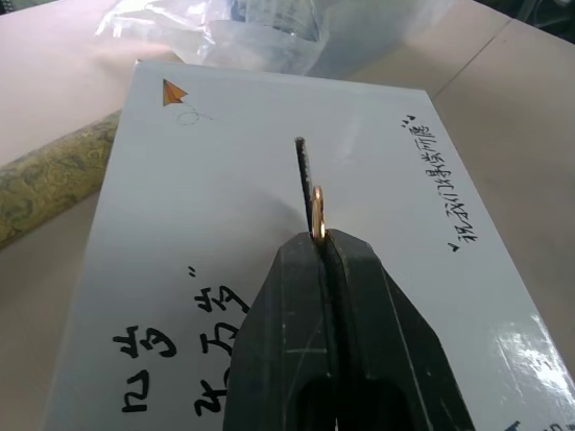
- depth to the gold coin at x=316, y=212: 11.3 cm
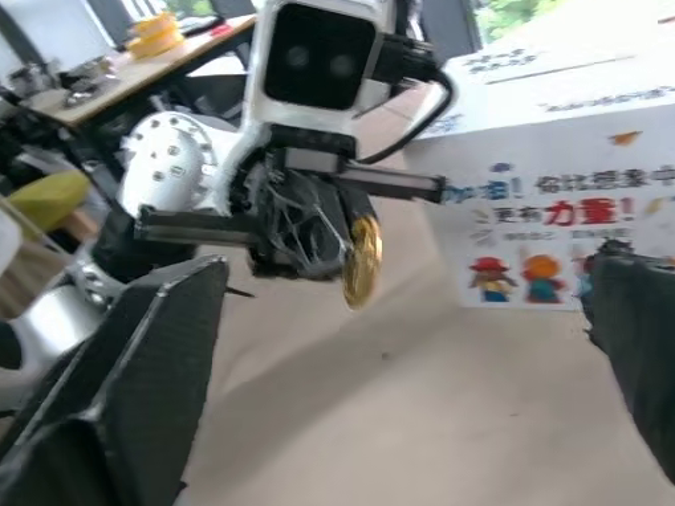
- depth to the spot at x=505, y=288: 34.1 cm
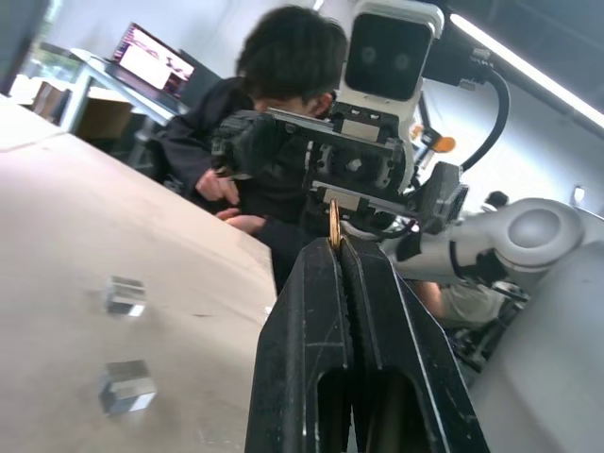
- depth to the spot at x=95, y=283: 32.6 cm
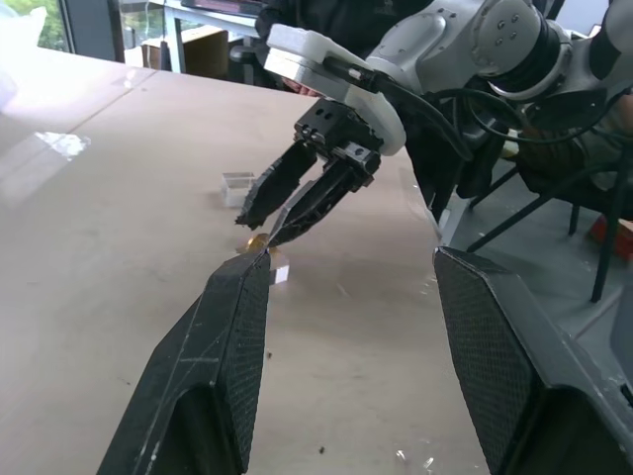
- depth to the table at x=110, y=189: 32.8 cm
